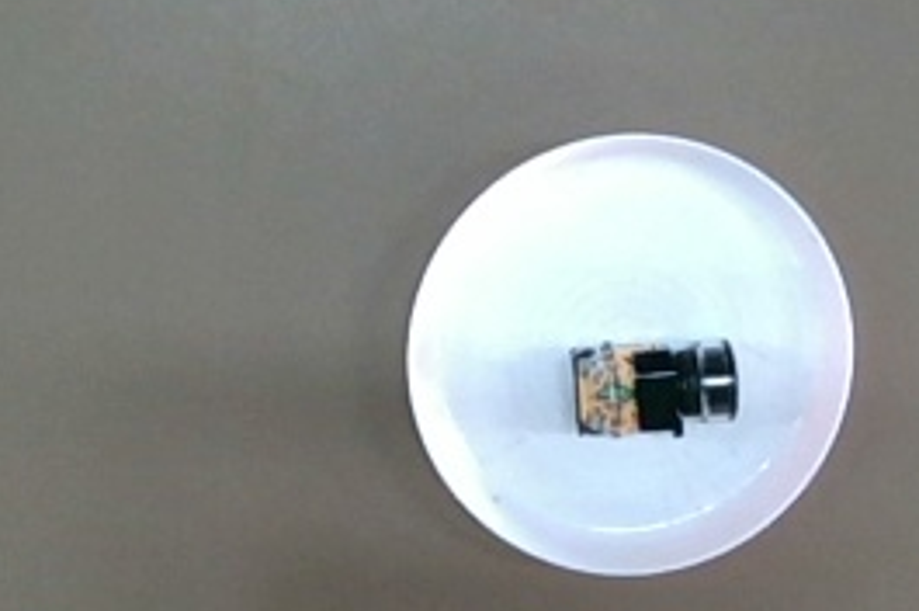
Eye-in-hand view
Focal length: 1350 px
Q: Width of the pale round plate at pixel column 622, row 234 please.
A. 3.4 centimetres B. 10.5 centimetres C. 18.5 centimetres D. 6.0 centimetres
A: C.
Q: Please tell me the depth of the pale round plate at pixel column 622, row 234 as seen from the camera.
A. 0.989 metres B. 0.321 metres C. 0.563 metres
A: C.
